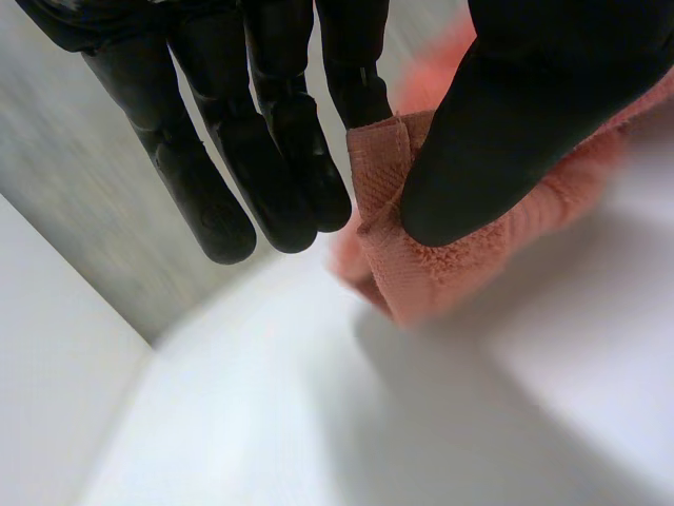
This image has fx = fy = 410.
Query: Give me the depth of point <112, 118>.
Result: 0.549 metres.
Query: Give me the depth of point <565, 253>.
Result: 0.226 metres.
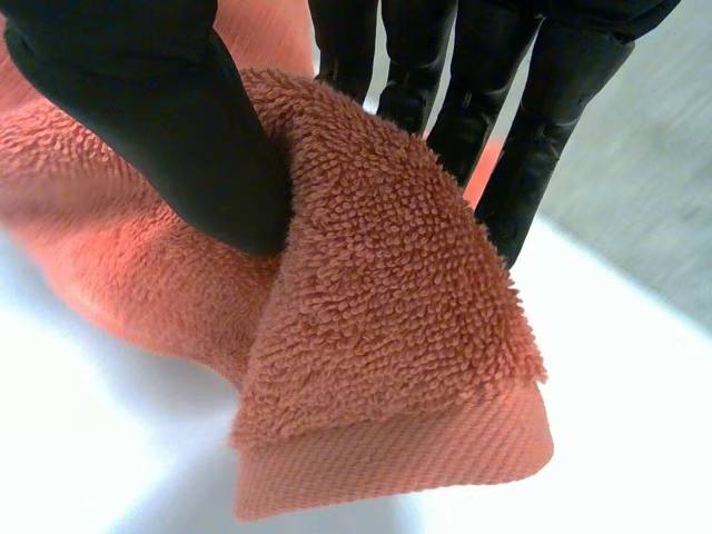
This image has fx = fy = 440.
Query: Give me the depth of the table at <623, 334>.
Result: 0.434 metres.
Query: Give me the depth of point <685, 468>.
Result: 0.309 metres.
